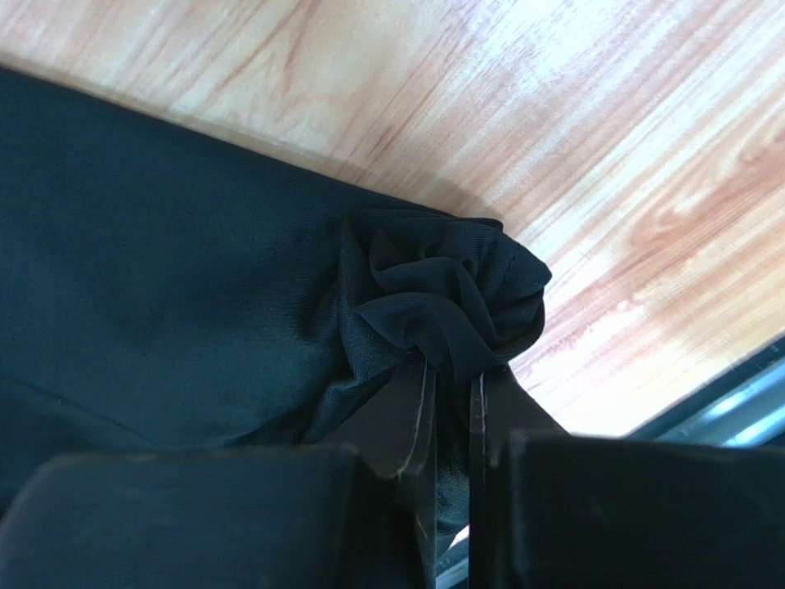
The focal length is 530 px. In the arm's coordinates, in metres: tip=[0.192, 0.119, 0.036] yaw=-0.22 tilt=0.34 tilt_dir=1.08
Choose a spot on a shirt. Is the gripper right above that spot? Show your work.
Shirt: at (453, 289)
Going straight down, the gripper lands at: (444, 306)
Gap right in the picture ≈ 0.001 m
Gap up in the picture ≈ 0.019 m
Picture right, in the arm's axes = (cos(yaw), sin(yaw)) = (cos(-0.22), sin(-0.22)) = (0.976, -0.218)
Picture up, in the arm's axes = (-sin(yaw), cos(yaw)) = (0.218, 0.976)
Move = gap right × picture right + gap up × picture up = 0.001 × (0.976, -0.218) + 0.019 × (0.218, 0.976) = (0.005, 0.018) m
Target = tip + move = (0.192, 0.119) + (0.005, 0.018) = (0.197, 0.137) m
Distance to move = √(0.005² + 0.018²) = 0.019 m
Lined up (within 0.02 m)? 0.019 < 0.02, so yes
